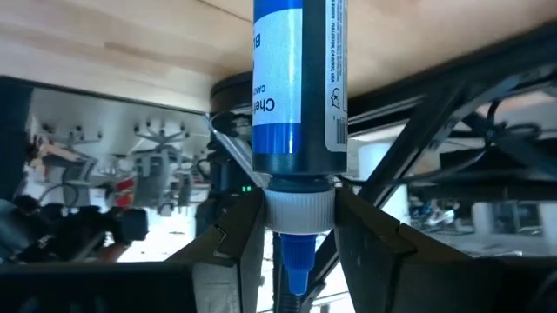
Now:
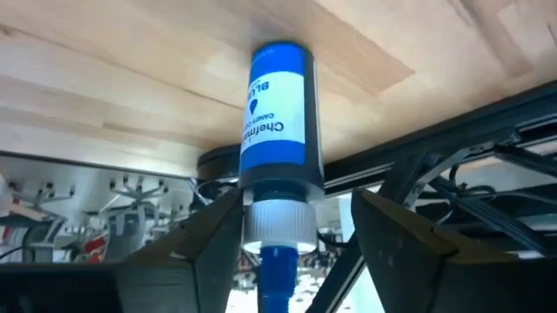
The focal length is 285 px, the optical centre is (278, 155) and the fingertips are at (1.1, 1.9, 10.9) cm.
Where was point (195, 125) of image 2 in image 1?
[205, 47]
